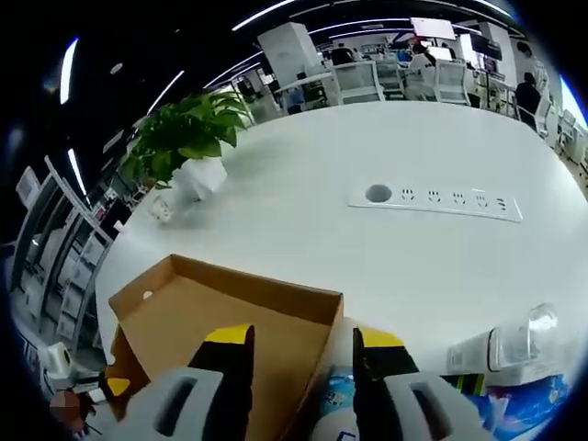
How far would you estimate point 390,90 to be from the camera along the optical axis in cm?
187.9

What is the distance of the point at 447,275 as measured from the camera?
0.164 meters

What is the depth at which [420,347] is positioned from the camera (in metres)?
0.134

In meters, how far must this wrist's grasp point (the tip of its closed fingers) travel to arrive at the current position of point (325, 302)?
0.035

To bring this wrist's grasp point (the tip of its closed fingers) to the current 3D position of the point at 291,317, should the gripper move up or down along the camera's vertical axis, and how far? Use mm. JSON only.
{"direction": "down", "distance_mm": 28}

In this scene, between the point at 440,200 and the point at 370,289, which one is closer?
the point at 370,289

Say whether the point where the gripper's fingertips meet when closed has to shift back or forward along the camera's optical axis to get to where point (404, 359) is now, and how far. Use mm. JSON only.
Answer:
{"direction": "back", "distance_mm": 68}

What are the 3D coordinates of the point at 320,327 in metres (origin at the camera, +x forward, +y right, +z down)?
(0.173, 0.017, 0.088)

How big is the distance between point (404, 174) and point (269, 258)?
0.841 feet

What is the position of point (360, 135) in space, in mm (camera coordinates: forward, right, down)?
(416, 143, -250)

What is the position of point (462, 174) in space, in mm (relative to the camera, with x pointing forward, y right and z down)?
(234, 273, -107)

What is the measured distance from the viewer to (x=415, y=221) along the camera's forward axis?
8.66 inches

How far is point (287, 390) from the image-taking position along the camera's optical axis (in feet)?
0.410

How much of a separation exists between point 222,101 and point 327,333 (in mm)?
515

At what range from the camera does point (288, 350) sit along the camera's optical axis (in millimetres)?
157

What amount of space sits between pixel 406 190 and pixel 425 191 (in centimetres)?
3.1

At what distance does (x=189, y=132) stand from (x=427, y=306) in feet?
1.769

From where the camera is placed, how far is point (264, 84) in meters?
4.060

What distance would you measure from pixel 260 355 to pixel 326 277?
0.374 feet

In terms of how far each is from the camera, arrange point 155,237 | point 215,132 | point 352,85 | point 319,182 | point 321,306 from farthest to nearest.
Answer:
point 352,85, point 155,237, point 215,132, point 319,182, point 321,306

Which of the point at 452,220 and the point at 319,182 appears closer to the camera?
the point at 452,220

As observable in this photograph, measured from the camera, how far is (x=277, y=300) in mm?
189

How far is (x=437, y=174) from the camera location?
25.4cm

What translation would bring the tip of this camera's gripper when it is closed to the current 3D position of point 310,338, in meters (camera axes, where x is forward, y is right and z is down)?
(0.037, -0.004, 0.041)

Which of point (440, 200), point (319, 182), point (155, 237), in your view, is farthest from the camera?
point (155, 237)

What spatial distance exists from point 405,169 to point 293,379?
1.116ft

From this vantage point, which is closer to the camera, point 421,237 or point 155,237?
point 421,237
